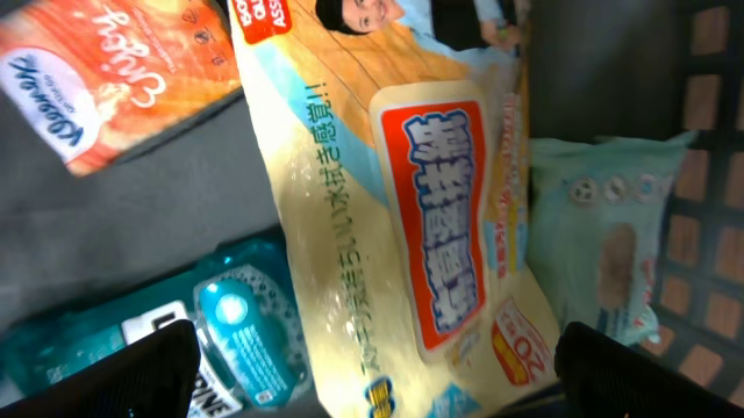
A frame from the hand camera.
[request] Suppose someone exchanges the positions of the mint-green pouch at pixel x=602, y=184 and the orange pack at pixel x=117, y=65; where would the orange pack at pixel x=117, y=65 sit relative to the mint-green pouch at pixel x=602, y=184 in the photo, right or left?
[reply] Right
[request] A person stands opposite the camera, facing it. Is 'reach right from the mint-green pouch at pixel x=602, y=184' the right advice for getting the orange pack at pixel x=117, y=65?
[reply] Yes
